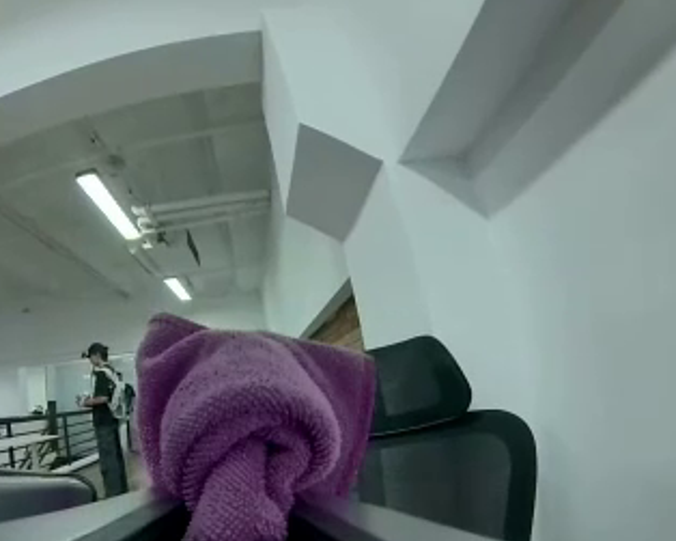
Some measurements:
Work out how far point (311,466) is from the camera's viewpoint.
The z-distance from the camera to point (311,466) is 0.08 m.
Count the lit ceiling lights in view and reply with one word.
Two
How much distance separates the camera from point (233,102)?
The camera is separated from point (233,102) by 2.34 m.
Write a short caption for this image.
A purple towel bunched up in a gripper beside a black office chair.
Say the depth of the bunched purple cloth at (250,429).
The bunched purple cloth at (250,429) lies at roughly 0.08 m from the camera.
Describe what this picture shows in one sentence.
A bunched purple towel is held up in front of the camera in a white-walled room, with a black mesh office chair behind it and a person wearing a cap and backpack standing in the background.
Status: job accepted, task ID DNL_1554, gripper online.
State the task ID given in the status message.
The task ID is DNL_1554.
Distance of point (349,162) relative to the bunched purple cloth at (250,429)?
The actual distance between the bunched purple cloth at (250,429) and point (349,162) is close to 0.77 m.
